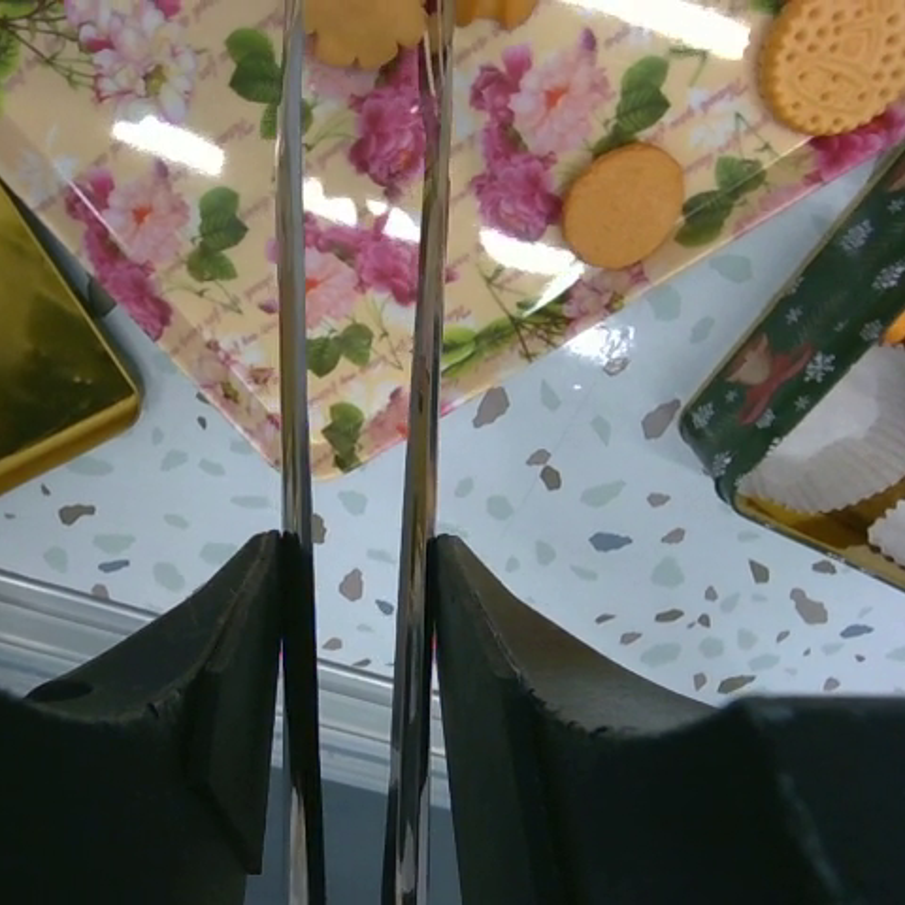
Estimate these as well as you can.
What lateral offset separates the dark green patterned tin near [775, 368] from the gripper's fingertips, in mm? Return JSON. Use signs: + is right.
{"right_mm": 151}
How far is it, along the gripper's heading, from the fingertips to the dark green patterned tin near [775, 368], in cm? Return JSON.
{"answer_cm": 11.7}
